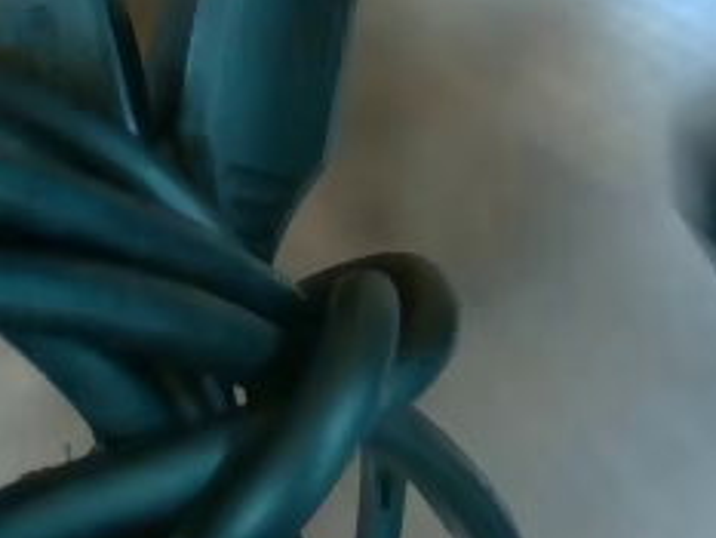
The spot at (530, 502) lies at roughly 190mm from the camera.
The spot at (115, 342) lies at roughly 76mm from the camera.
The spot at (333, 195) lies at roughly 169mm from the camera.
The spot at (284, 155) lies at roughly 102mm from the camera.
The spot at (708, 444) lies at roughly 201mm from the camera.
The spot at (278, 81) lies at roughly 100mm from the camera.
